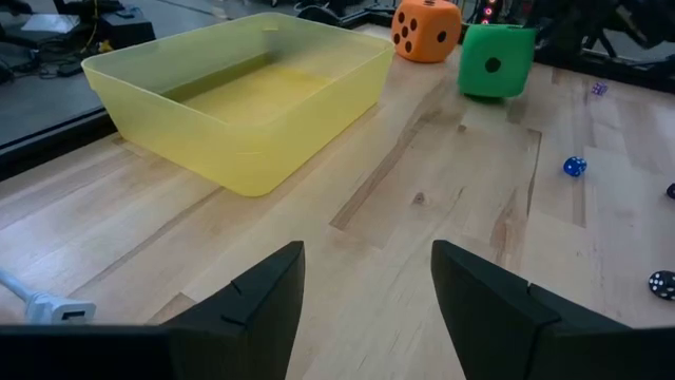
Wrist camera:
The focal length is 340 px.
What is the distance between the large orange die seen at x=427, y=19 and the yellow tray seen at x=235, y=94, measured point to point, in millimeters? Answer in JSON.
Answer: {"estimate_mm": 301}
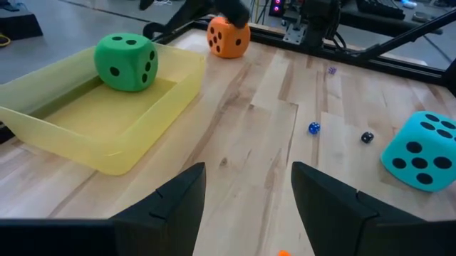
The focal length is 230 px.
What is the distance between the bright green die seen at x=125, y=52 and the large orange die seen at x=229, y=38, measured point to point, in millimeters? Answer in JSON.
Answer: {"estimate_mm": 254}
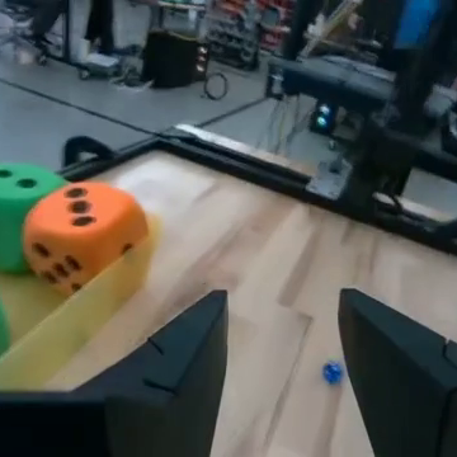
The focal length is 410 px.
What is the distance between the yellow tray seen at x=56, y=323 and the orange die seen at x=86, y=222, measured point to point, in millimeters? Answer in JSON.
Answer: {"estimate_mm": 92}
